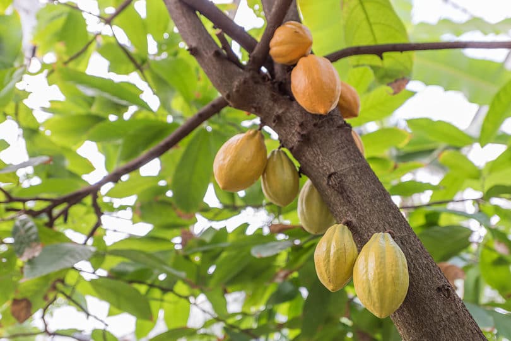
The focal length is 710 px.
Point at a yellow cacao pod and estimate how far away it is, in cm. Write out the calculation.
Pixel: (381, 275)
Edges: (380, 232), (381, 317)
Size in the image = √((381 − 380)² + (317 − 232)²) = 85 px
Physical size ≈ 14.1 cm
Depth = focal length × physical size ÷ size in the image = 710 × 14.1 ÷ 85 = 117.8 cm
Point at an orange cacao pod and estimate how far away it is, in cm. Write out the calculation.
Pixel: (315, 84)
Edges: (306, 56), (325, 114)
Size in the image = √((325 − 306)² + (114 − 56)²) = 61 px
Physical size ≈ 11.6 cm
Depth = focal length × physical size ÷ size in the image = 710 × 11.6 ÷ 61 = 135.0 cm
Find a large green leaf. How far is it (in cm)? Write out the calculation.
Pixel: (103, 87)
Edges: (57, 72), (150, 108)
Size in the image = √((150 − 57)² + (108 − 72)²) = 100 px
Physical size ≈ 28.0 cm
Depth = focal length × physical size ÷ size in the image = 710 × 28.0 ÷ 100 = 198.8 cm
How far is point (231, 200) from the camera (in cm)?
206.6
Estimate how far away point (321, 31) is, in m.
1.885
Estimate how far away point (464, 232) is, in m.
1.814
